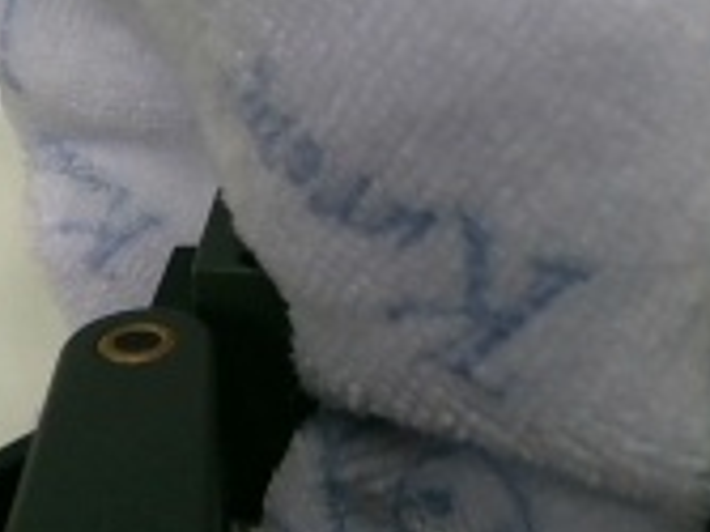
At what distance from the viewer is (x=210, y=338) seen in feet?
0.255

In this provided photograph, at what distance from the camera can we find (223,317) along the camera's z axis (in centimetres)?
7.8

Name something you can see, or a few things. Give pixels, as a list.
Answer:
- pale lilac printed terry cloth (486, 100)

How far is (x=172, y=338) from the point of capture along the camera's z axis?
78 millimetres

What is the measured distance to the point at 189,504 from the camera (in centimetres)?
6.0

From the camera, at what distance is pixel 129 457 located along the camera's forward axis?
0.064m

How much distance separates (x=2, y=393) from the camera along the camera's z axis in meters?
0.141

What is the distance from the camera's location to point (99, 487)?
0.202 feet

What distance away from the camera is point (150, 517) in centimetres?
5.9
